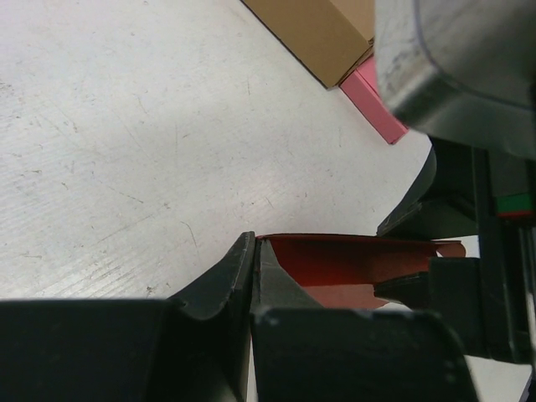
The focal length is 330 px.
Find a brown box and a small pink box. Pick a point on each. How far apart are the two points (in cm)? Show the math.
Brown box: pixel (328, 33), depth ≈ 30.1 cm
Small pink box: pixel (360, 87), depth ≈ 33.0 cm
Gap across the image ≈ 5.4 cm
Depth gap = 33.0 − 30.1 = 2.9 cm
Total distance = √(gap across the image² + depth gap²) = √(5.4² + 2.9²) = 6.1 cm
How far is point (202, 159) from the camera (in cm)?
25.4
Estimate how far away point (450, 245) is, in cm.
19.3
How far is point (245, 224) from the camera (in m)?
0.251
